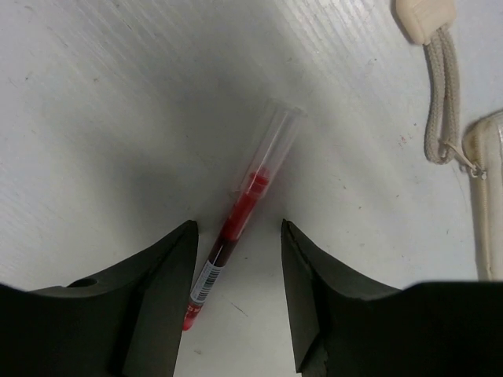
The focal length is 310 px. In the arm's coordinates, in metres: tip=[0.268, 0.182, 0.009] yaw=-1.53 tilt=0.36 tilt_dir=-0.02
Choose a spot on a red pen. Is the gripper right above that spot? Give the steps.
Red pen: pixel (242, 210)
Going straight down, the gripper lands at: (238, 227)
Offset right in the picture ≈ 0.002 m
Offset up in the picture ≈ 0.013 m
Picture right, in the arm's axes = (cos(yaw), sin(yaw)) = (cos(-1.53), sin(-1.53)) = (0.041, -0.999)
Picture up, in the arm's axes = (-sin(yaw), cos(yaw)) = (0.999, 0.041)
Move = offset right × picture right + offset up × picture up = 0.002 × (0.041, -0.999) + 0.013 × (0.999, 0.041) = (0.013, -0.001) m
New position = tip + move = (0.268, 0.182) + (0.013, -0.001) = (0.281, 0.181) m
Length of the move = √(0.013² + (-0.001)²) = 0.013 m
Lined up (within 0.02 m)? 0.013 < 0.02, so yes
